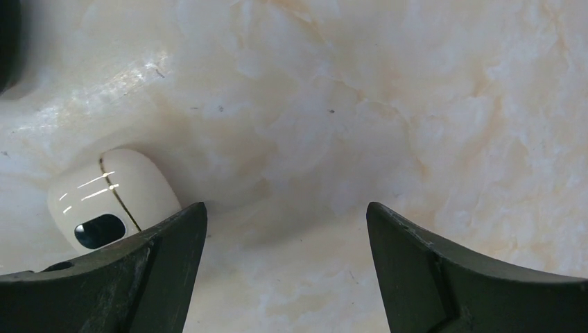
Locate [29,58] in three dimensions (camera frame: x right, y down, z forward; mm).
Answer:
(-105, -44, 118)

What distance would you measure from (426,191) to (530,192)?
84 mm

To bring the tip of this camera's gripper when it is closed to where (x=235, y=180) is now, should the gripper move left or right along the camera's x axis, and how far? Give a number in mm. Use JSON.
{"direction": "left", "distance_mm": 26}

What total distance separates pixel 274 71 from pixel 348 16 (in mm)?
44

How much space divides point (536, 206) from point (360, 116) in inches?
6.06

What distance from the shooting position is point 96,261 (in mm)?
77

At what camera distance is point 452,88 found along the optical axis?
6.54 inches

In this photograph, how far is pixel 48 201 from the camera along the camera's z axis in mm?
123

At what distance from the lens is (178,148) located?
0.462 feet

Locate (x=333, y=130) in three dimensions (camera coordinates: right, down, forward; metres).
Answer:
(0.021, -0.020, 0.157)

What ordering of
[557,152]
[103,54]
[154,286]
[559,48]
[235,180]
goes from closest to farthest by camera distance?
[154,286] < [103,54] < [235,180] < [559,48] < [557,152]

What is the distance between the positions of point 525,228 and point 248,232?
0.197m

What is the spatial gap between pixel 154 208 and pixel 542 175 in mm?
240

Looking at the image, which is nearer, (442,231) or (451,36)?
(451,36)

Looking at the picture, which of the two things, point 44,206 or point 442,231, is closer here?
point 44,206

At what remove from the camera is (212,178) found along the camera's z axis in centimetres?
14.9

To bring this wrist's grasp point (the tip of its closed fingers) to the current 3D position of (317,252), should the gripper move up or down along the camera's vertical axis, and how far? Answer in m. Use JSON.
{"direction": "down", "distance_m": 0.028}

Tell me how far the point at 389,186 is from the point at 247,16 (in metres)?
0.116

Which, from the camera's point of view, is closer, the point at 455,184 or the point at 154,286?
the point at 154,286

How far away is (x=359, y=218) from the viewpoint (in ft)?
0.576

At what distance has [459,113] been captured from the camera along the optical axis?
0.563 feet

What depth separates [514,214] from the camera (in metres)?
0.205

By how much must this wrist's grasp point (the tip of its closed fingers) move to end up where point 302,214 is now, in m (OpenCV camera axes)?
(0.009, 0.005, 0.017)

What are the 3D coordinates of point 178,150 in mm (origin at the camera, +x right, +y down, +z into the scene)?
(-55, -8, 141)

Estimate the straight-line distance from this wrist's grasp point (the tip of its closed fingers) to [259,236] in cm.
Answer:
2.7

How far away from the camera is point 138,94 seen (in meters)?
0.130

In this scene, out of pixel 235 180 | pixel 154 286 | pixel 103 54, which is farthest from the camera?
pixel 235 180
